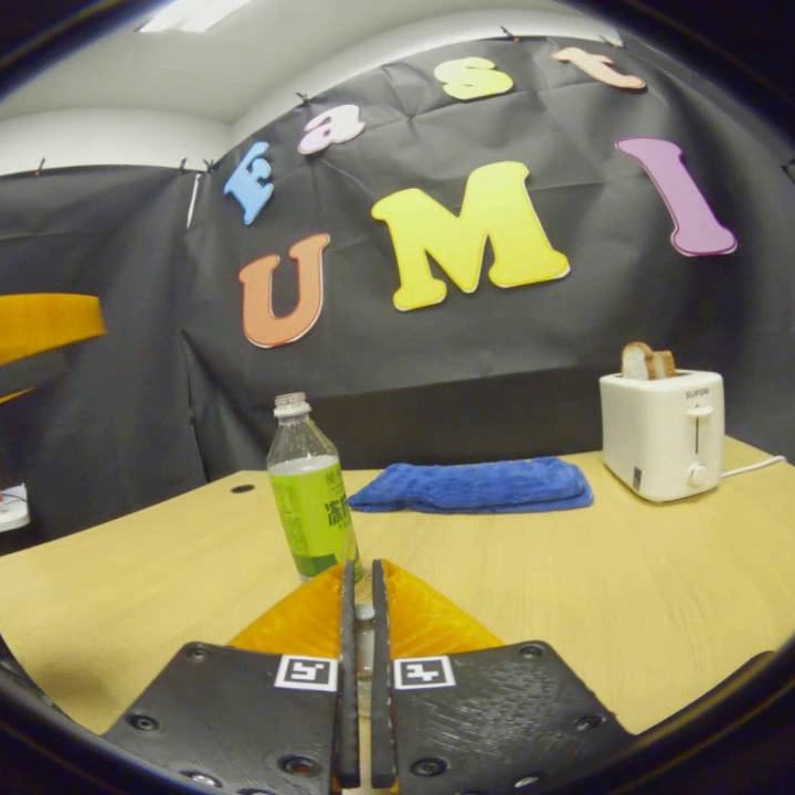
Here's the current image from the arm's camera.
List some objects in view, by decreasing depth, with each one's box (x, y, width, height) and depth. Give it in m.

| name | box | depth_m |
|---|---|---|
| blue letter | [224, 141, 49, 84] | 0.915 |
| orange letter | [239, 233, 91, 115] | 0.876 |
| yellow letter | [372, 161, 198, 150] | 0.541 |
| blue towel | [349, 457, 244, 56] | 0.428 |
| green plastic bottle | [266, 393, 97, 188] | 0.260 |

